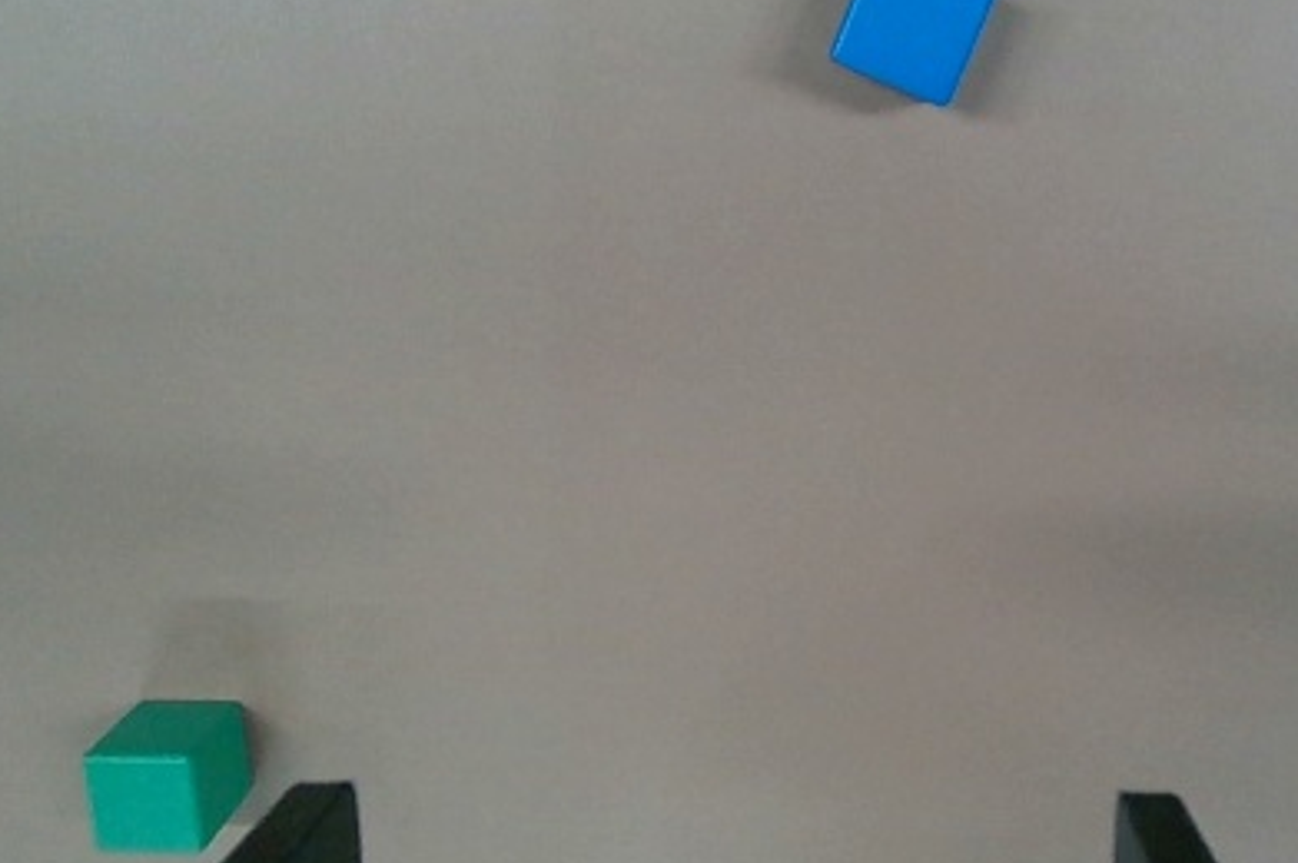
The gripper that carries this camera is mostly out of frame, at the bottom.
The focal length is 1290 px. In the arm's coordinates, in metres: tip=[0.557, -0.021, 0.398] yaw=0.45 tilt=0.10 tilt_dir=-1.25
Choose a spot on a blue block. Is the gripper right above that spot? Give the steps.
Blue block: pixel (917, 11)
Spot straight below the gripper: (812, 295)
Offset right in the image ~ 0.042 m
Offset up in the image ~ 0.116 m
Image right, in the arm's axes = (cos(yaw), sin(yaw)) = (cos(0.45), sin(0.45)) = (0.900, 0.435)
Image up, in the arm's axes = (-sin(yaw), cos(yaw)) = (-0.435, 0.900)
Move = offset right * image right + offset up * image up = 0.042 * (0.900, 0.435) + 0.116 * (-0.435, 0.900) = (-0.013, 0.123) m
New position = tip + move = (0.557, -0.021) + (-0.013, 0.123) = (0.544, 0.102) m
Length of the move = sqrt((-0.013)**2 + 0.123**2) = 0.124 m
Lined up (within 0.02 m)? 0.124 >= 0.02, so no
